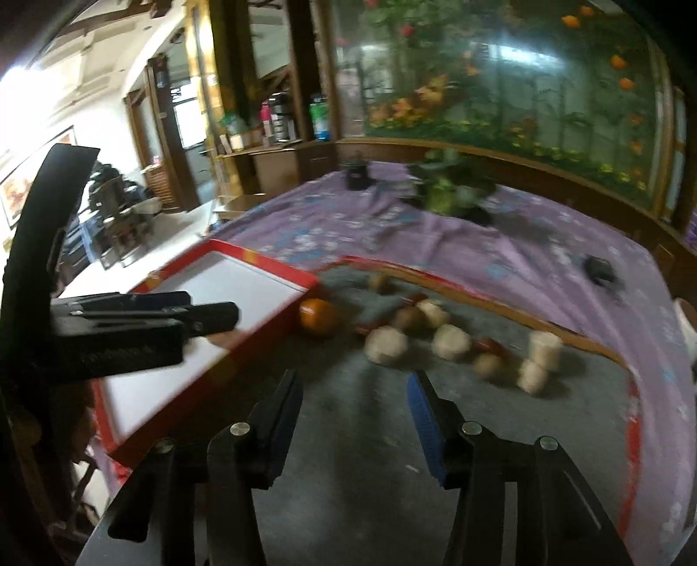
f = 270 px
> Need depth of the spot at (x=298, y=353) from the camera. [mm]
235 mm.
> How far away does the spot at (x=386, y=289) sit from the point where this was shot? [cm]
27.5 cm.
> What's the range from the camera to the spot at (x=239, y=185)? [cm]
192.1 cm.
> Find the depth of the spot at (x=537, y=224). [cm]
39.6 cm.
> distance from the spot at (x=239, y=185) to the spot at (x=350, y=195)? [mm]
1846 mm.
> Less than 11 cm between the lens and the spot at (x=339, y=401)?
Nope.
